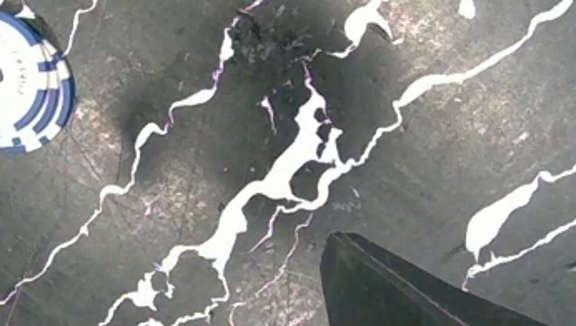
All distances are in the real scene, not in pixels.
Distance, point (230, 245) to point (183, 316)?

0.030 m

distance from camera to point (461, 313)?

0.103 m

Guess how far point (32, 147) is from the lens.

0.220 m

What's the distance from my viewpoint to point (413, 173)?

0.225 m

